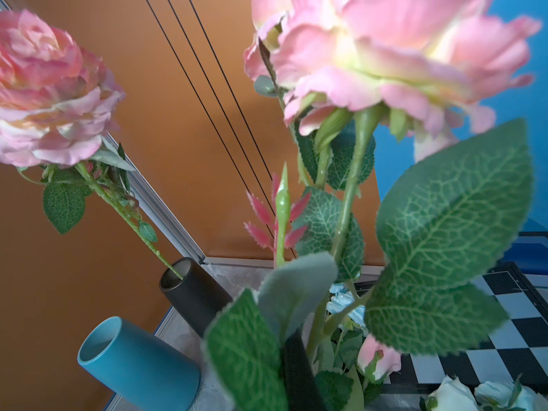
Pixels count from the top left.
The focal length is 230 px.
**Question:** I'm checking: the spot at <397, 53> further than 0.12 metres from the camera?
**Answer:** No

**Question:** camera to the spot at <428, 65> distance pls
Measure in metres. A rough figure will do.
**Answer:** 0.06 metres

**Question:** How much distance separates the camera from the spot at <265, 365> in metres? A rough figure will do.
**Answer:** 0.06 metres

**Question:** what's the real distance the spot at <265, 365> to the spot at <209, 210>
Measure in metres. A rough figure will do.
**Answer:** 0.61 metres

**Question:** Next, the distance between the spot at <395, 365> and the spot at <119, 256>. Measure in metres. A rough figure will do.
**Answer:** 0.66 metres

